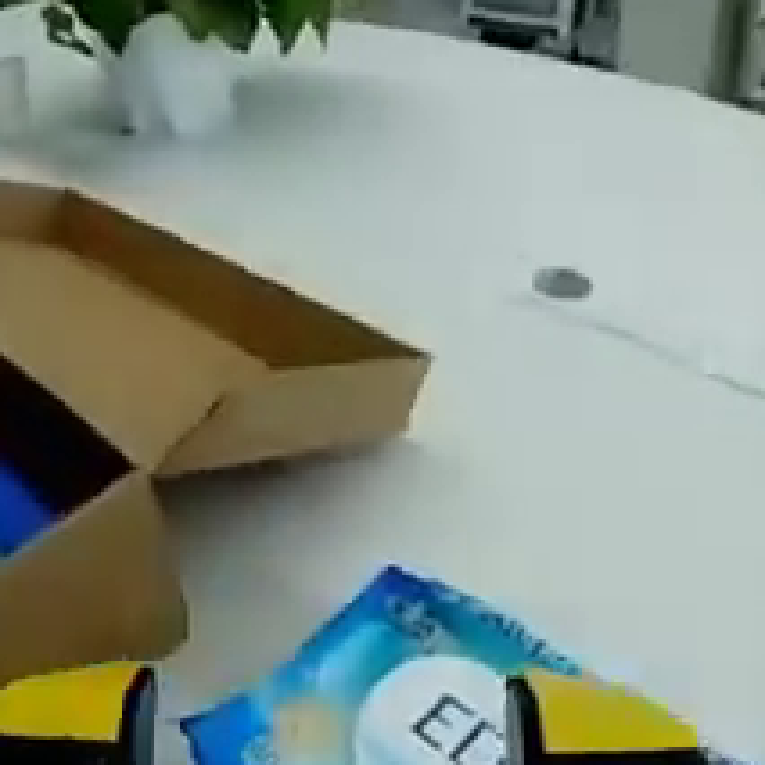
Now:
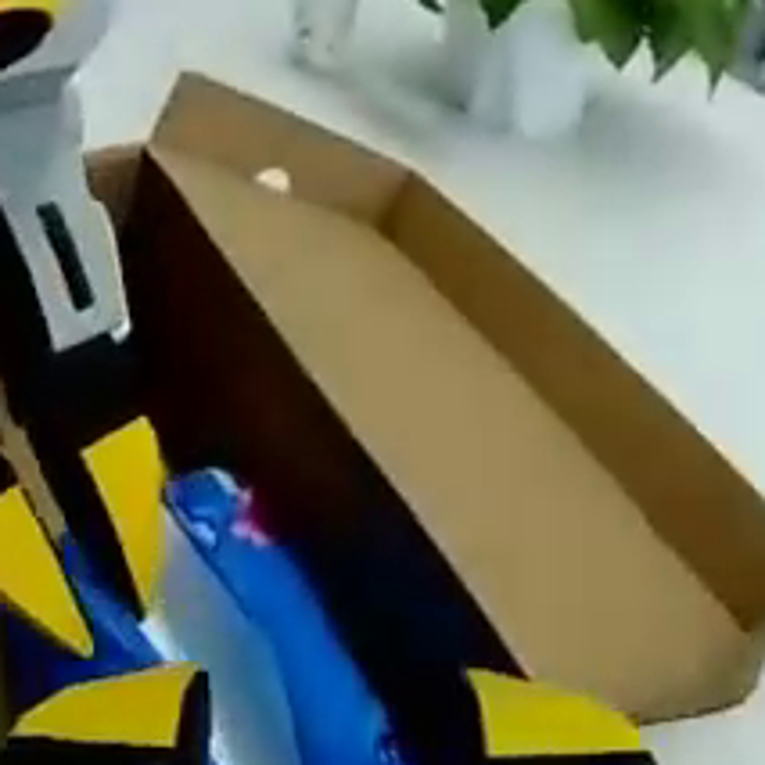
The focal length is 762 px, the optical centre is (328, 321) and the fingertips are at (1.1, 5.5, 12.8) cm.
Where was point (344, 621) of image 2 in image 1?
[35, 485]
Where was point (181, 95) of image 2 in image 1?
out of view
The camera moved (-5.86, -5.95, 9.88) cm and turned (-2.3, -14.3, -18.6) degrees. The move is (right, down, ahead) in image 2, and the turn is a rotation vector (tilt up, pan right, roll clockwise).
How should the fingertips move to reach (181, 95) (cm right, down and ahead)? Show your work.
Match in image 1: out of view, so can't triangulate
Depth ≈ 32.9 cm
Right of the camera ≈ -6.7 cm
Down from the camera ≈ -10.3 cm
From the fingertips = (right, down, depth) − fingertips = (-6.7, -10.3, 32.9) − (1.1, 5.5, 12.8) = (-7.8, -15.8, 20.1) cm
Between the fingers? no
